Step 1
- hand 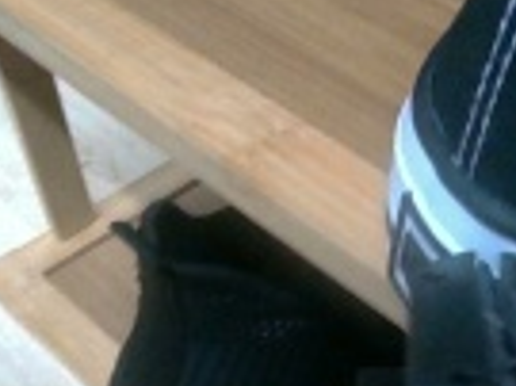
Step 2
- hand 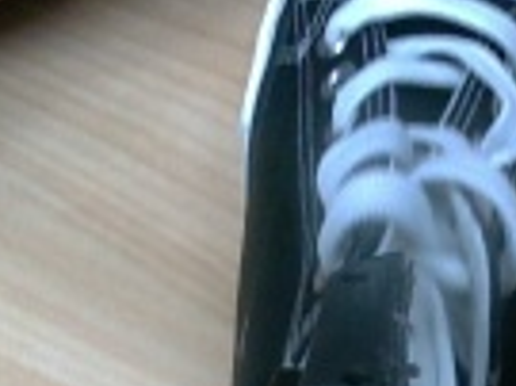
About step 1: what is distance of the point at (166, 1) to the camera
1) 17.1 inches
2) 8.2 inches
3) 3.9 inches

2

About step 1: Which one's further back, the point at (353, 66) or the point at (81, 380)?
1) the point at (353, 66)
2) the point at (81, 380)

2

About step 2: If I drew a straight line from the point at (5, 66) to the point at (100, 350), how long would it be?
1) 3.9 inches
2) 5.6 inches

1

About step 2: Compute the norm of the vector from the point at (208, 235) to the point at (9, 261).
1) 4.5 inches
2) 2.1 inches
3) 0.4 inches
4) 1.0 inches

2

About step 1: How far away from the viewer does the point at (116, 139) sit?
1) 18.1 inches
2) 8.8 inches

1

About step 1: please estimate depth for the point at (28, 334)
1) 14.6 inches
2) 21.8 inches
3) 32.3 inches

1

